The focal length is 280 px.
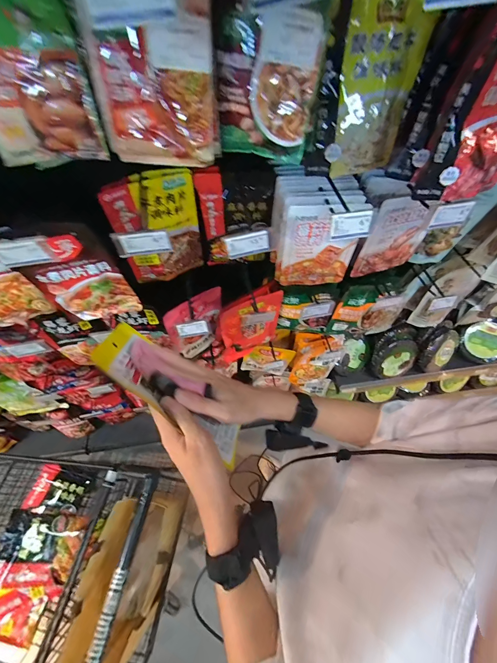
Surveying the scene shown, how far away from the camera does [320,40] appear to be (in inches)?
10.87

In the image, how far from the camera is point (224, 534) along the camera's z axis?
0.299 meters

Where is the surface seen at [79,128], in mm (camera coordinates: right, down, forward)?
(-212, -255, 350)

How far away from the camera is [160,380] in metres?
0.350

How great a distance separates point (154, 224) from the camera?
0.559 m

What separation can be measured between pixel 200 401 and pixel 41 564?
71.0 cm

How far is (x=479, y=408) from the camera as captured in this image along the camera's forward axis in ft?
0.944

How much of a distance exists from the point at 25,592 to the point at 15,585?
4.7cm

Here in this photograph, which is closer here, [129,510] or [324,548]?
[324,548]

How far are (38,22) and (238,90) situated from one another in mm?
212

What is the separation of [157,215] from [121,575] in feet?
2.114

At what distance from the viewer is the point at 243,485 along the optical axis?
1054 millimetres

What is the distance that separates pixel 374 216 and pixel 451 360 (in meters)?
1.092

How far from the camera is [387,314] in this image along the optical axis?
0.908m

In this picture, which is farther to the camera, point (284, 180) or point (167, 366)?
point (284, 180)

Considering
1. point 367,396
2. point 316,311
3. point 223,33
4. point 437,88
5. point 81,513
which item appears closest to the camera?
point 223,33

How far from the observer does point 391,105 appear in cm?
42.0

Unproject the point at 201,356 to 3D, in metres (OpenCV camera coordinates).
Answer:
(-0.169, 0.088, 0.994)

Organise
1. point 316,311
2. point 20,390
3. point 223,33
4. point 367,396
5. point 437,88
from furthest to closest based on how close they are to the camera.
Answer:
point 367,396 > point 20,390 > point 316,311 > point 437,88 > point 223,33

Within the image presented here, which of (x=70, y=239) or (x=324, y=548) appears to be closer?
(x=324, y=548)

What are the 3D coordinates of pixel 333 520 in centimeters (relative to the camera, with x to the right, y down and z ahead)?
(10.3, 22.7, 33.4)

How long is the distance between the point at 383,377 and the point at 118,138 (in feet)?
3.907

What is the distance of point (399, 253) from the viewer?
25.13 inches
